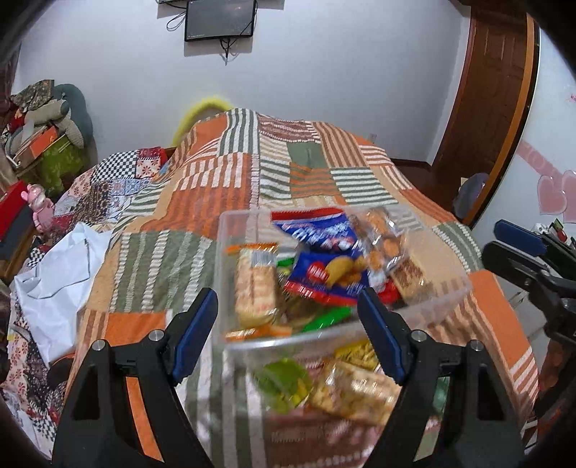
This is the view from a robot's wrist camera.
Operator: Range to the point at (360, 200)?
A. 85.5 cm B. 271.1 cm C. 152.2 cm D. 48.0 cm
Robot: D.
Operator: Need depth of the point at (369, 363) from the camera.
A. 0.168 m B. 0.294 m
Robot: A.
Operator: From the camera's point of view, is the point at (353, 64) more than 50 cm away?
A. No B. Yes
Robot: B.
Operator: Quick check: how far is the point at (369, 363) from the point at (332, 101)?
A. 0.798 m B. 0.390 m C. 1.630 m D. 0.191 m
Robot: C.
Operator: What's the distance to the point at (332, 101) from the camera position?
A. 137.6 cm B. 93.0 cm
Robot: A.
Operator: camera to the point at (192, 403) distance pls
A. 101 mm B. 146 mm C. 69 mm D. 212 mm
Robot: B.
